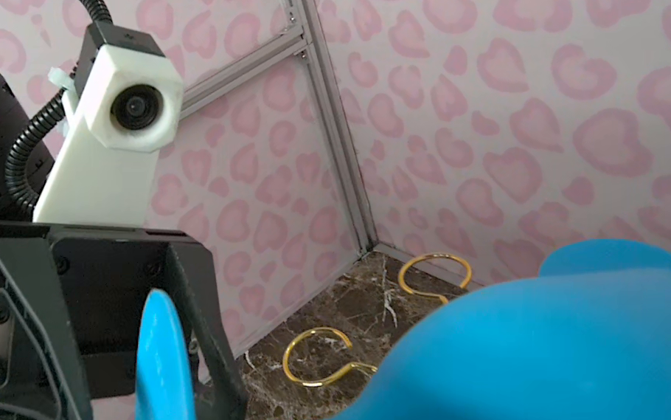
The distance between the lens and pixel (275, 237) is 0.90 metres.
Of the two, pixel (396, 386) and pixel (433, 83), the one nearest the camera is pixel (396, 386).
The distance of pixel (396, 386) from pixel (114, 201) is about 0.13 metres.
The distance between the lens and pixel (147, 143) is 0.19 metres.
